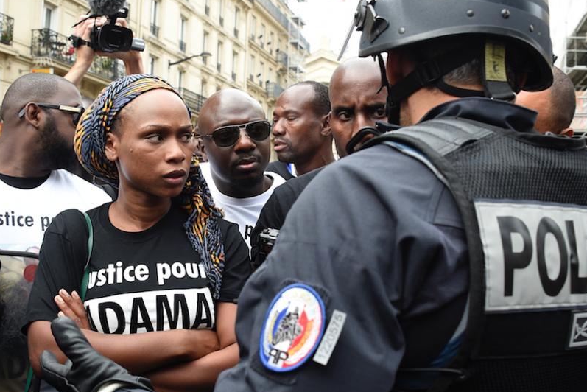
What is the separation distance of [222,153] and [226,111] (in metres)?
0.26

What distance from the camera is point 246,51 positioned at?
37830 mm

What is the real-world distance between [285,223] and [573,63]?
99.6 feet

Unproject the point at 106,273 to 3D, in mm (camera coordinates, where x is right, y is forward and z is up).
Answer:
(-683, 2341, -281)

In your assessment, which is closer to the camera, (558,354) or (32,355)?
(558,354)

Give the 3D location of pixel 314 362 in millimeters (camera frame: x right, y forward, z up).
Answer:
(40, 1235, -323)

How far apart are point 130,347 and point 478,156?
4.55ft

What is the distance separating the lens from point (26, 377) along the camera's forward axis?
2721 mm

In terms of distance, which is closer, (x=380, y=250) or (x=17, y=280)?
(x=380, y=250)

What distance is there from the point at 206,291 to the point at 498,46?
1355 mm

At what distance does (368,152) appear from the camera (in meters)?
1.42

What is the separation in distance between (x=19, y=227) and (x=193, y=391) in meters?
1.51

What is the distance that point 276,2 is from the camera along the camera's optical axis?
4427cm

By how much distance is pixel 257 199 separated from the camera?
3.78 m

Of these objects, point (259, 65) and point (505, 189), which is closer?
point (505, 189)

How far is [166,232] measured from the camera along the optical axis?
254cm

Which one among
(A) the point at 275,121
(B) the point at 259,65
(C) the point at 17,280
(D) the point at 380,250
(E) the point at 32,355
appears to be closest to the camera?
(D) the point at 380,250

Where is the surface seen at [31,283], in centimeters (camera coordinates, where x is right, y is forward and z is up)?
(-114, 279, -38)

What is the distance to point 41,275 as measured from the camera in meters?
2.32

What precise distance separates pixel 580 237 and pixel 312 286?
0.63 metres

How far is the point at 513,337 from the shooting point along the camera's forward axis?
4.31 ft

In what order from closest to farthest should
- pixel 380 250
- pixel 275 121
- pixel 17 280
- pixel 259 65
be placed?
1. pixel 380 250
2. pixel 17 280
3. pixel 275 121
4. pixel 259 65

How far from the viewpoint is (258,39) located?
40.0 meters
